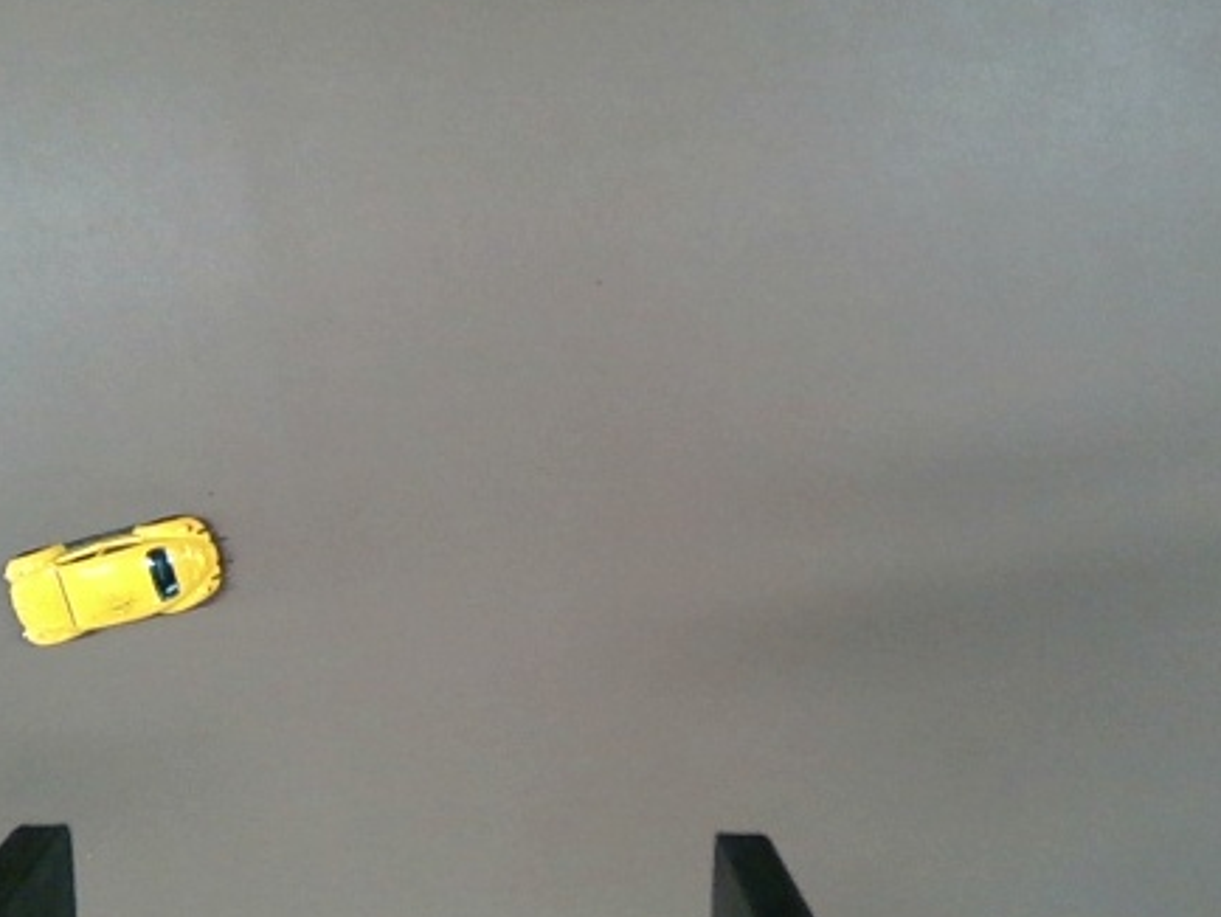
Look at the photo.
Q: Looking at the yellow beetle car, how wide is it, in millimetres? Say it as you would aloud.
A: Forty-six millimetres
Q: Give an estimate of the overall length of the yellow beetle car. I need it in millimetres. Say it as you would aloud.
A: One hundred one millimetres
